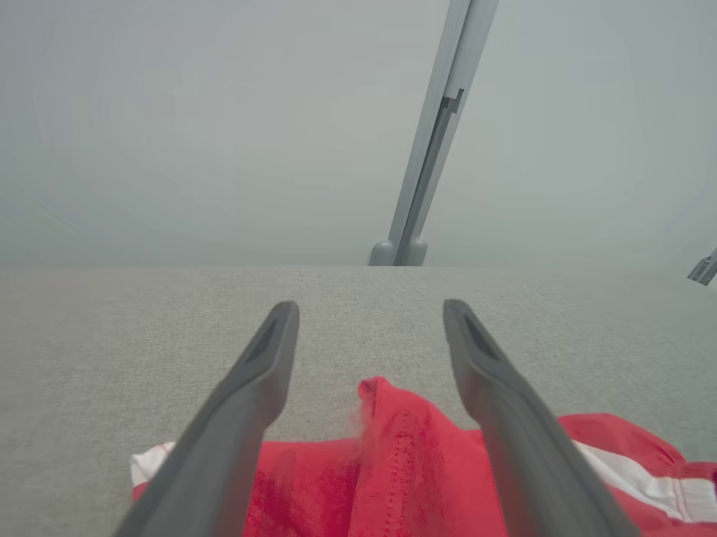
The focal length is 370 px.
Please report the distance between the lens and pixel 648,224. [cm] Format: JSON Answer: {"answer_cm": 83.6}
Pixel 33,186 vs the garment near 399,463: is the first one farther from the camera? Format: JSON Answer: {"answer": true}
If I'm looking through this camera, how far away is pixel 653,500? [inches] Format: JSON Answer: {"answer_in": 6.3}
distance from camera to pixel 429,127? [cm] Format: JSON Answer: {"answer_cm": 57.4}
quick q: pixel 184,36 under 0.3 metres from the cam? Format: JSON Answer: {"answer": false}
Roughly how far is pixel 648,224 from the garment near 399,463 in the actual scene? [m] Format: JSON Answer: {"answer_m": 1.002}
